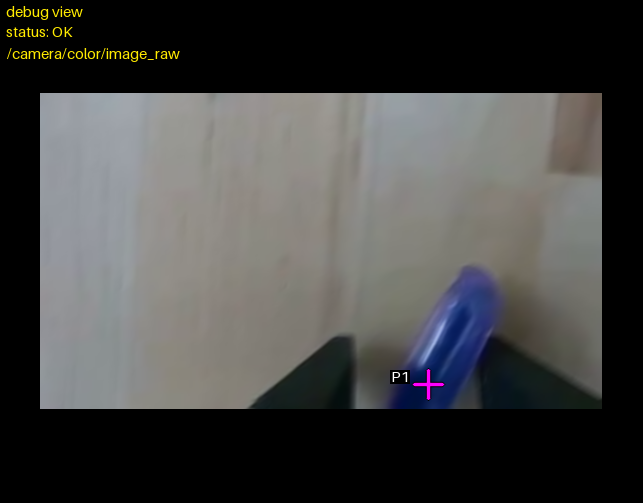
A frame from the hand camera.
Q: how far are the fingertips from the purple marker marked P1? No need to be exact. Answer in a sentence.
It's 14 millimetres.
